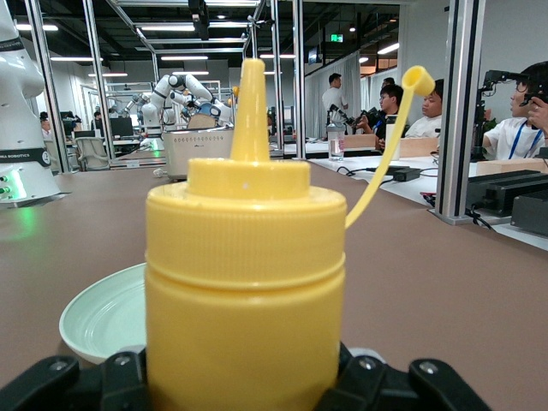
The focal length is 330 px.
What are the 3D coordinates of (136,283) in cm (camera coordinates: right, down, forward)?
(-16.2, 8.9, 38.3)

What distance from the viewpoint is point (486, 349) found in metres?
0.270

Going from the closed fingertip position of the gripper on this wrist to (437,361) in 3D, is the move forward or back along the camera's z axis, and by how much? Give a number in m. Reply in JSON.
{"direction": "back", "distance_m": 0.059}

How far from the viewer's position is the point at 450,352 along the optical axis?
10.61 inches

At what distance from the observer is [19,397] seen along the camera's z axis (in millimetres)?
90

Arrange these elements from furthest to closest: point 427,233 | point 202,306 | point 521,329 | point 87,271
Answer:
point 427,233, point 87,271, point 521,329, point 202,306

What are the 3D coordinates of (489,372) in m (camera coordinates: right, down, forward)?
(0.161, 0.124, 0.247)

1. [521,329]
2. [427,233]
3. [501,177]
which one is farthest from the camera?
[501,177]

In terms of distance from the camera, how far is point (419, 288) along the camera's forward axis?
14.81 inches

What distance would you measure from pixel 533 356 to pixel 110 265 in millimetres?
491

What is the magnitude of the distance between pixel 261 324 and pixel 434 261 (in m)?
0.426

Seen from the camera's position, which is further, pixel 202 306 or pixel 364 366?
pixel 364 366

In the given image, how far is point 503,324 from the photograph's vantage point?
304mm

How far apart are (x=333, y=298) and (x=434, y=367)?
4.5 centimetres

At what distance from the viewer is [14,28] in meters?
0.901

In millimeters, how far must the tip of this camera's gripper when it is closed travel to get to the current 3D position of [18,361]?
247

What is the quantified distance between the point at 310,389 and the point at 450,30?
0.640 metres

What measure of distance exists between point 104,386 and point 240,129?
8.6 cm

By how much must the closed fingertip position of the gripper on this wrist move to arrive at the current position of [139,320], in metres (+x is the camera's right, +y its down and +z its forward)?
(-0.122, 0.051, 0.156)

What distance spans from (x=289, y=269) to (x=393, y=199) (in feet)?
2.550

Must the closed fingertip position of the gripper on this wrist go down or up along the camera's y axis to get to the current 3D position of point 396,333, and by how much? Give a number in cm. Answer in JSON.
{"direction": "down", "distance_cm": 5.4}

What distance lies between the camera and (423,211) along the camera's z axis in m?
0.680

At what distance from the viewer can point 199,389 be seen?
0.083 meters

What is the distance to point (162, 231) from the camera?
0.262ft

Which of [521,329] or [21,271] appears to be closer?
[521,329]

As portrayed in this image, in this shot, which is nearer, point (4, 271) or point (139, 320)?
point (139, 320)

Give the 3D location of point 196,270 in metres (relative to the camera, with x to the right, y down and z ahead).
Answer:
(-0.019, 0.015, 0.077)
